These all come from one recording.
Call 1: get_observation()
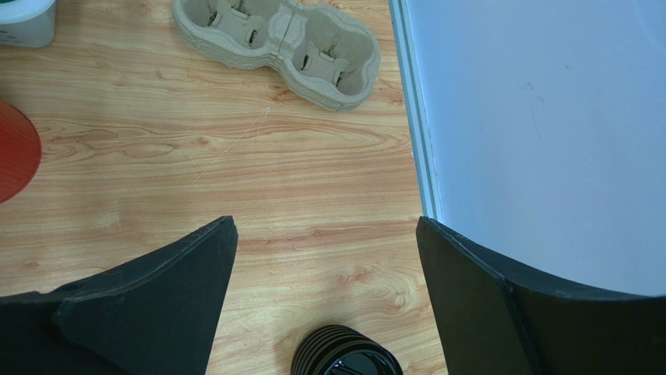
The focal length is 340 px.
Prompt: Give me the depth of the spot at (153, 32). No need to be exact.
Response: ~359 mm

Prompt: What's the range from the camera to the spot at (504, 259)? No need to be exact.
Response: ~95 mm

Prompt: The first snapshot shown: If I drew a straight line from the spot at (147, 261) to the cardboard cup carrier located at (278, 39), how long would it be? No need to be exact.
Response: ~298 mm

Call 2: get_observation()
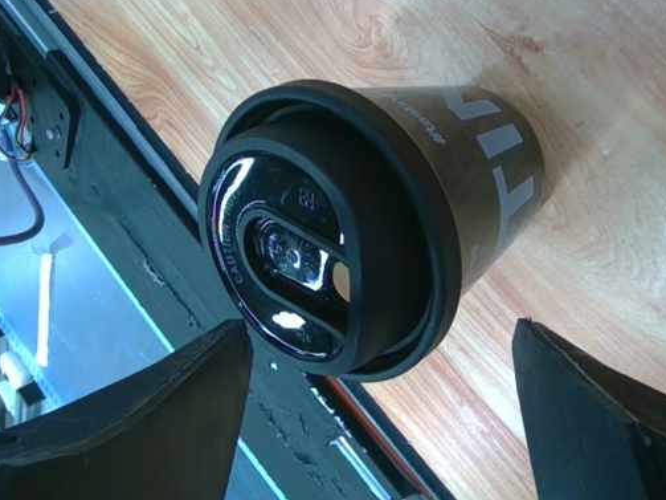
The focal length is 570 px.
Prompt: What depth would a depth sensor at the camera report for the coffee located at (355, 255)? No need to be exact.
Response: ~134 mm

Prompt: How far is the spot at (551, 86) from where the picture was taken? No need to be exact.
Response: ~204 mm

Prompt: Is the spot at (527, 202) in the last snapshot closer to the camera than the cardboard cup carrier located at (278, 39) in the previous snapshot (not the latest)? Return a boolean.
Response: true

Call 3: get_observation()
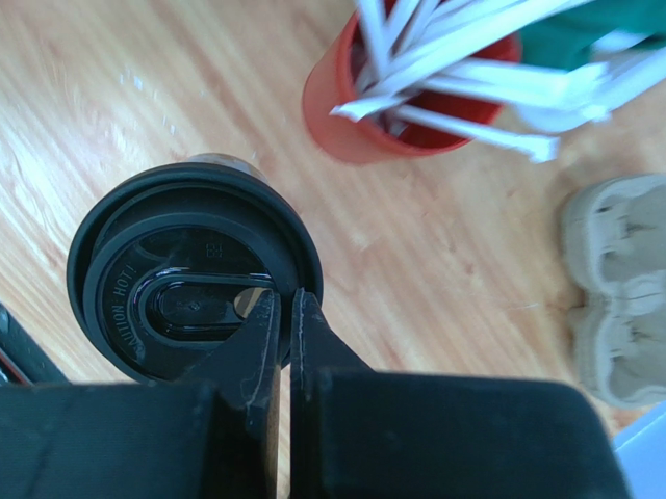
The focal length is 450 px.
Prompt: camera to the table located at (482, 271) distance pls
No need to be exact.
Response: ~463 mm

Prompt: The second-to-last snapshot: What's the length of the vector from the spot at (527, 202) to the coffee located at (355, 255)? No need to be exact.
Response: ~88 mm

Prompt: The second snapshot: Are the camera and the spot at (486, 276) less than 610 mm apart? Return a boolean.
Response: true

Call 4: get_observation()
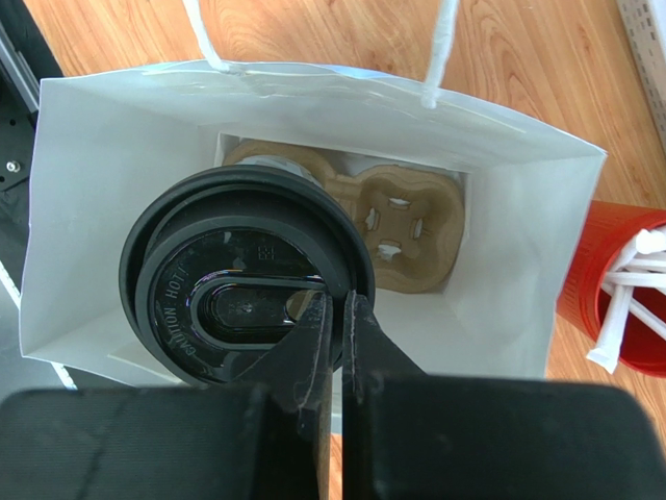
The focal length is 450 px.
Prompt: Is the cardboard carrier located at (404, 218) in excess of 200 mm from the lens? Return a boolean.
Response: true

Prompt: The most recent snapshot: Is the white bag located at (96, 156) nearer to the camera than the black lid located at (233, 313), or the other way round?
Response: the black lid

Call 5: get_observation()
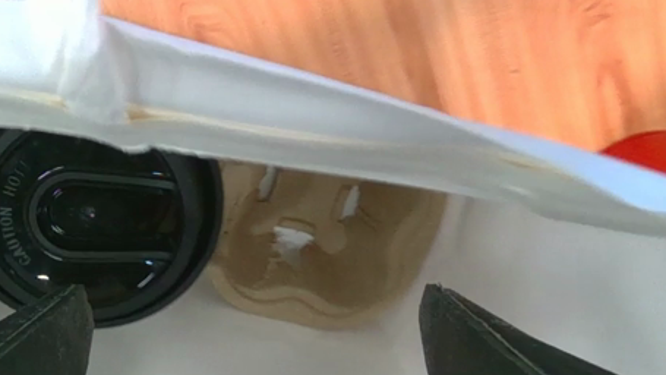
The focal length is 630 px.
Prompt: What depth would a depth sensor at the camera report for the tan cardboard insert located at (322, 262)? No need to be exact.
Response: ~331 mm

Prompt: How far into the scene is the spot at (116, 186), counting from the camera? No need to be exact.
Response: ~190 mm

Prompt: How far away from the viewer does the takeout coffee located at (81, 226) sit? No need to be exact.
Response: ~190 mm

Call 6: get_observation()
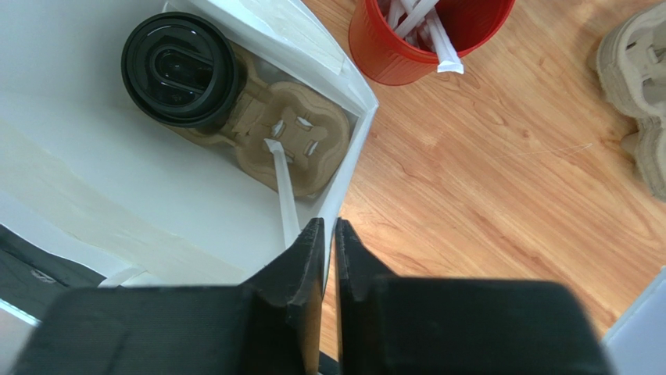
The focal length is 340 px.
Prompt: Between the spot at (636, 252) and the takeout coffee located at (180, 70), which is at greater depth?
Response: the spot at (636, 252)

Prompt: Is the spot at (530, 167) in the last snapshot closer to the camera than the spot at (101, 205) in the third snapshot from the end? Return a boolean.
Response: false

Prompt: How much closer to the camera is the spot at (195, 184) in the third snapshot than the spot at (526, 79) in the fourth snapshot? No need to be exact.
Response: 255 mm

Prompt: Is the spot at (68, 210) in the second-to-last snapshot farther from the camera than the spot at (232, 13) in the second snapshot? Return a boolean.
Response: false

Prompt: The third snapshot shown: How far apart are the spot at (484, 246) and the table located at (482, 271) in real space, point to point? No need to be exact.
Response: ~24 mm

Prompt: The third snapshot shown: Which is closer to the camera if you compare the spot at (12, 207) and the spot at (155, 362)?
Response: the spot at (155, 362)

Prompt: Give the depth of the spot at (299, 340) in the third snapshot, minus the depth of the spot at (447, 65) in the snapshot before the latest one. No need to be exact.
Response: -228 mm

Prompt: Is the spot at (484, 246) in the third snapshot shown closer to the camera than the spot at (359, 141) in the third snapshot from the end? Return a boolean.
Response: false

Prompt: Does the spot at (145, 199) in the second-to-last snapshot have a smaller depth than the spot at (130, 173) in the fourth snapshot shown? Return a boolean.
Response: true

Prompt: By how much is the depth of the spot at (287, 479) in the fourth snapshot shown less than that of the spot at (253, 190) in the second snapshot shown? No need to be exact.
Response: 100 mm

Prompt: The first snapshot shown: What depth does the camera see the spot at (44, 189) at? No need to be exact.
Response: ~303 mm

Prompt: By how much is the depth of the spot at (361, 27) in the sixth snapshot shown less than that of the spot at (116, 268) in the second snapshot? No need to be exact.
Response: 200 mm

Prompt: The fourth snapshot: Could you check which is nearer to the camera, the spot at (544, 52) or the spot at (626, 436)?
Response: the spot at (626, 436)

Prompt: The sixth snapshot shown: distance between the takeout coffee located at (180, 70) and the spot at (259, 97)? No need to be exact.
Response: ~60 mm

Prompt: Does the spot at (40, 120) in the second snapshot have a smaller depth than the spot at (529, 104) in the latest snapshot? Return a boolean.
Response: false

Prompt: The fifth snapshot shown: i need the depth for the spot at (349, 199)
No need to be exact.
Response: ~339 mm

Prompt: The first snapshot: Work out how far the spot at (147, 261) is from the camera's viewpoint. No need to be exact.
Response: ~94 mm

